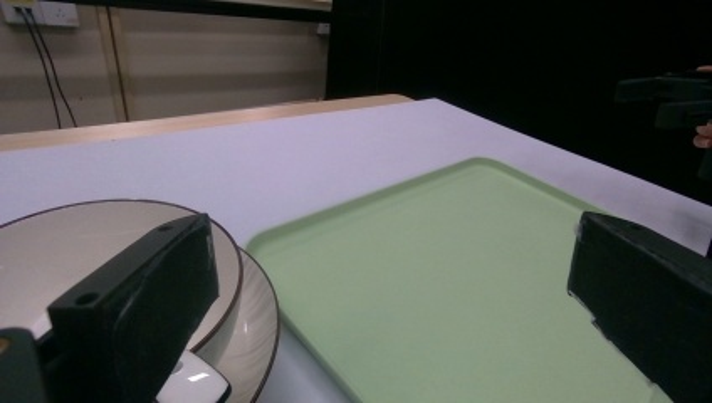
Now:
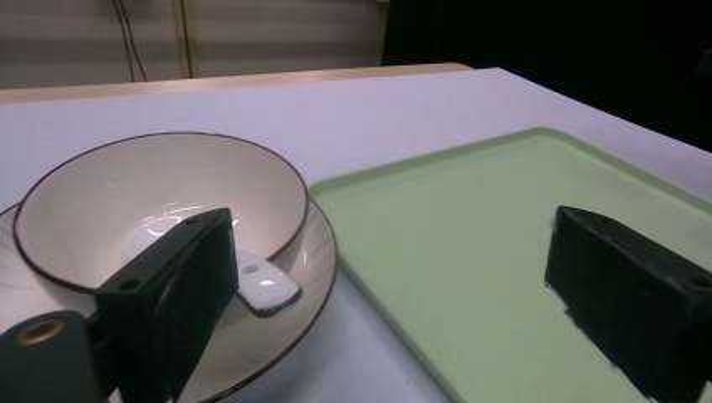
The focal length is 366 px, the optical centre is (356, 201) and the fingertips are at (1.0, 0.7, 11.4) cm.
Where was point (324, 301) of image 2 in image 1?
[267, 372]
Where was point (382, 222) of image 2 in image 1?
[325, 271]
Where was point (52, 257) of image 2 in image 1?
out of view
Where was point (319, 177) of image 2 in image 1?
[259, 228]
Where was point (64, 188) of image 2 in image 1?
out of view
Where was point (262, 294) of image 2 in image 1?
[192, 390]
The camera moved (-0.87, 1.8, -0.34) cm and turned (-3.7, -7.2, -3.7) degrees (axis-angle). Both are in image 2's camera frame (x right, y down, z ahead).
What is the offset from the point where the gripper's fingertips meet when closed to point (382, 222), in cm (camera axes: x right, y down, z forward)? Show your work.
In image 1: (325, 271)
Lens distortion: small
Corrected for the turn = (325, 271) rotated by (3.7, 7.2, 3.7) degrees = (368, 246)
Parallax in y = 246 - 222 = 24 px
Pixels from centre = 246 - 201 = 45 px
Depth = (focal length * move down - pixels from centre * move ahead) / parallax = (366 * 1.8 - 45 * (-0.34)) / 24 = (658.8 - (-15.3)) / 24 = 674.1 / 24 = 28.1 cm
Right of the camera = (x - centre x) * depth / focal length = (382 - 356) * 28.1 / 366 = 2.0 cm
Down from the camera = (y - centre y) * depth / focal length = (222 - 201) * 28.1 / 366 = 1.6 cm
Offset = (right, down, depth) - fingertips = (2.0, 1.6, 28.1) - (1.0, 0.7, 11.4) = (1.0, 0.9, 16.7) cm
Between the fingers? no
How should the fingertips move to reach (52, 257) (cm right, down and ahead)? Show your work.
In image 1: out of view, so can't triangulate
Estimated depth ~ 14.1 cm
Right of the camera = (x - centre x) * depth / focal length = (52 - 356) * 14.1 / 366 = -11.7 cm
Down from the camera = (y - centre y) * depth / focal length = (257 - 201) * 14.1 / 366 = 2.2 cm
Offset = (right, down, depth) - fingertips = (-11.7, 2.2, 14.1) - (1.0, 0.7, 11.4) = (-12.7, 1.5, 2.7) cm
Between the fingers? no
